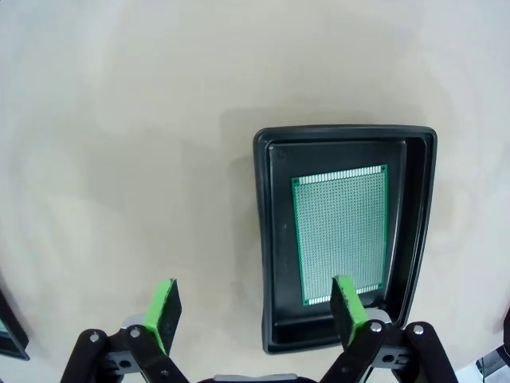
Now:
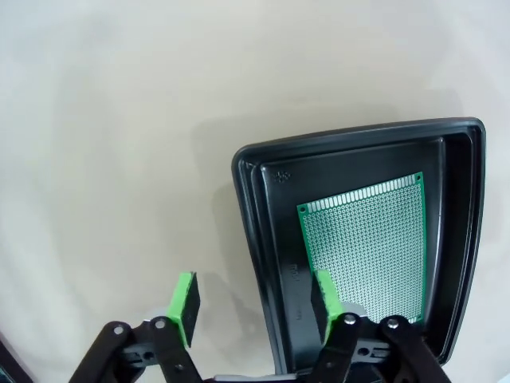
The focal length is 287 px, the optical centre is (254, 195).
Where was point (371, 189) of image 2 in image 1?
[347, 172]
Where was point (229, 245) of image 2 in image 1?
[236, 204]
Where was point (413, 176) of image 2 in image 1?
[379, 167]
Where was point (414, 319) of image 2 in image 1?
[376, 286]
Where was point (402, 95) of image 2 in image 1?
[377, 106]
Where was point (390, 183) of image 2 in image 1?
[361, 170]
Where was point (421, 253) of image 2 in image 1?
[383, 228]
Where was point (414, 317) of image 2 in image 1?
[376, 284]
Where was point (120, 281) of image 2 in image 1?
[139, 230]
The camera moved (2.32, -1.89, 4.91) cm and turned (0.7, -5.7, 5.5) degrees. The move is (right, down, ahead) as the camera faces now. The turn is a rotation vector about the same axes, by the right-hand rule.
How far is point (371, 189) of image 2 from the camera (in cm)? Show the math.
In image 1: (347, 172)
Lens distortion: too large to triangulate
Depth ≈ 15.4 cm
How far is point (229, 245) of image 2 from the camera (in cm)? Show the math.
In image 1: (236, 204)
Lens distortion: small
With the camera's turn undone = (236, 204) rotated by (-0.7, 5.7, -5.5) degrees = (266, 208)
Parallax in x = 266 - 229 = 37 px
Pixels from centre = 266 - 254 = 12 px
Depth = (focal length × move right - pixels from centre × move ahead) / parallax = (287 × 2.32 - 12 × 4.91) / 37 = (665.84 - 58.92) / 37 = 606.92 / 37 = 16.4 cm
